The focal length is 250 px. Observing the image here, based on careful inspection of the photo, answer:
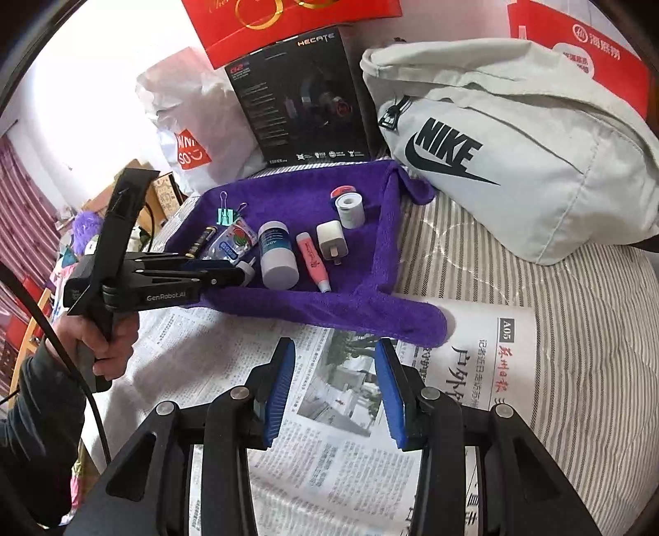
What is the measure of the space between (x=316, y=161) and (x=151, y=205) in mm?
783

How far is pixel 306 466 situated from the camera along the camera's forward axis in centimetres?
15.0

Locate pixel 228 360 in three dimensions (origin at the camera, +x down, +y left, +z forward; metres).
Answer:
(0.079, 0.105, 0.227)

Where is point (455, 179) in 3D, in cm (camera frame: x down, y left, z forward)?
(-10.8, -12.9, 23.3)

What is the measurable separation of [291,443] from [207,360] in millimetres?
127

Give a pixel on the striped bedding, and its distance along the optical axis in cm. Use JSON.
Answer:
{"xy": [536, 288], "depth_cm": 18.5}

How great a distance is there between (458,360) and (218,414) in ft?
0.55

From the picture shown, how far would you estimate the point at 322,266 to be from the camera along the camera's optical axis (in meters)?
0.25

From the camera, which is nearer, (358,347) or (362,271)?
(358,347)

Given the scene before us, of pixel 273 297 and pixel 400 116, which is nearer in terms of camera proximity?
pixel 273 297

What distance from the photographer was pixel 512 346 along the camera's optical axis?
0.510 feet

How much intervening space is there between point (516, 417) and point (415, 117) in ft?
1.02

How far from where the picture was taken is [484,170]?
0.616 ft

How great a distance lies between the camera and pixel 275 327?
0.777 feet

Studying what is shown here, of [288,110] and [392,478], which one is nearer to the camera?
[392,478]

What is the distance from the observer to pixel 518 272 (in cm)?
20.1

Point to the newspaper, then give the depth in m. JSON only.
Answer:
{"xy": [337, 433], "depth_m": 0.164}

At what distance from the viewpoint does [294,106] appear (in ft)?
1.10

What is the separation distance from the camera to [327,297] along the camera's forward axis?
0.20 m
